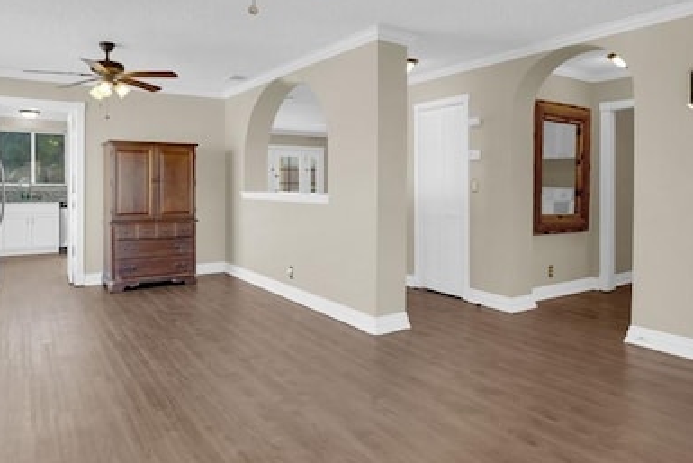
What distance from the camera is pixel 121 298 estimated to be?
5014 mm

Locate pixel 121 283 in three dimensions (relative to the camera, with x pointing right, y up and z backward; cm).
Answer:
(-255, -58, -528)

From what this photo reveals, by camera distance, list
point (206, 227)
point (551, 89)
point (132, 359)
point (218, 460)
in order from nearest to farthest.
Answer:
point (218, 460), point (132, 359), point (551, 89), point (206, 227)

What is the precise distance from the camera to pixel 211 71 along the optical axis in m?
5.10

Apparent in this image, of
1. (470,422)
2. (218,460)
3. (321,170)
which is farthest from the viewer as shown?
(321,170)

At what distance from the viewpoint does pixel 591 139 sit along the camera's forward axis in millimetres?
5711

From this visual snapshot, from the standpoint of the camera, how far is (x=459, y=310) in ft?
16.1

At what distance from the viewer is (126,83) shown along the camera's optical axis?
4.18m

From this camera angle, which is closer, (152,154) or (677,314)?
(677,314)

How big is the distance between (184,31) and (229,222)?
127 inches

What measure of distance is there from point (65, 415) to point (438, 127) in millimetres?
4419

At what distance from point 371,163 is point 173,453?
8.50 feet

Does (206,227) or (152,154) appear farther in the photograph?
(206,227)

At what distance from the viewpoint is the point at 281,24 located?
3644 mm

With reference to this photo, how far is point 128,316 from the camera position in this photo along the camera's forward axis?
14.3ft

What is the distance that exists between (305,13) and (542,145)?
2970 millimetres

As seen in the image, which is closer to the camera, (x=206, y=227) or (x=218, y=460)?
(x=218, y=460)

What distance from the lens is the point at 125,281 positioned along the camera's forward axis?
530cm

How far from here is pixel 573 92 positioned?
5.59 meters

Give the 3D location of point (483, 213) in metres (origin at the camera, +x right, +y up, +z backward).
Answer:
(1.31, 0.20, -5.07)

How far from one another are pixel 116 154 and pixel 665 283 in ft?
17.0

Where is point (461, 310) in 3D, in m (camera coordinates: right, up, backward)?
(1.05, -0.73, -4.92)

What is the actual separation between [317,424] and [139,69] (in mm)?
4093
